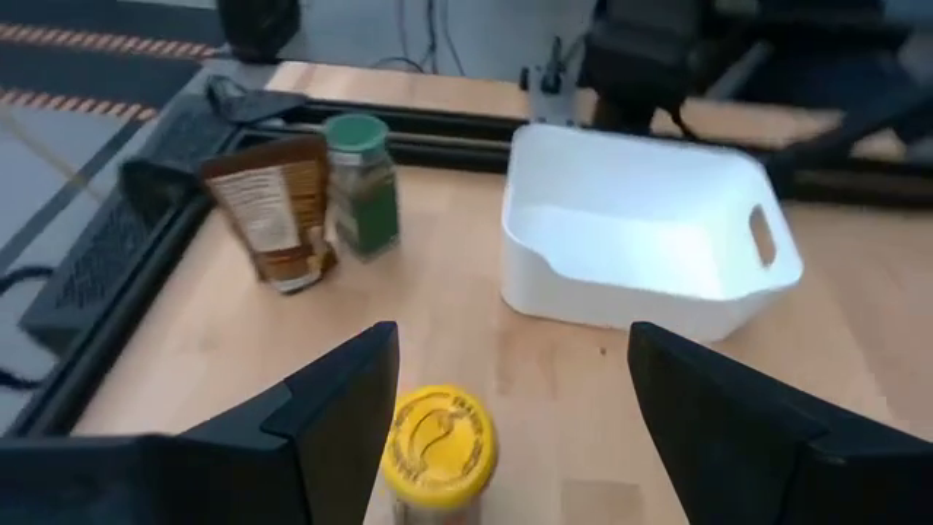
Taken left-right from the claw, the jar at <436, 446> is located 2 centimeters left.
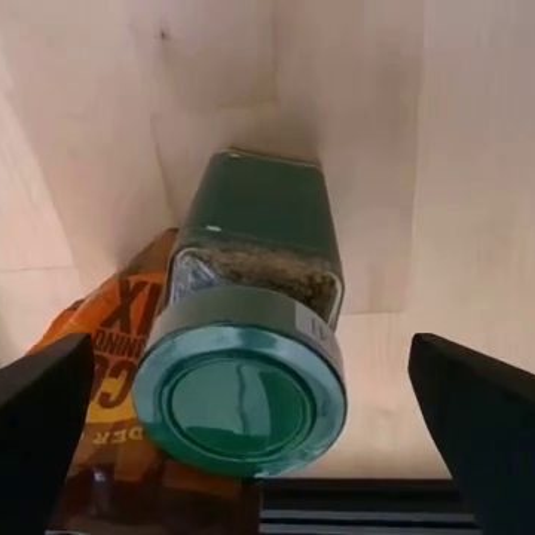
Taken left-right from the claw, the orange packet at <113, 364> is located 4 centimeters left.
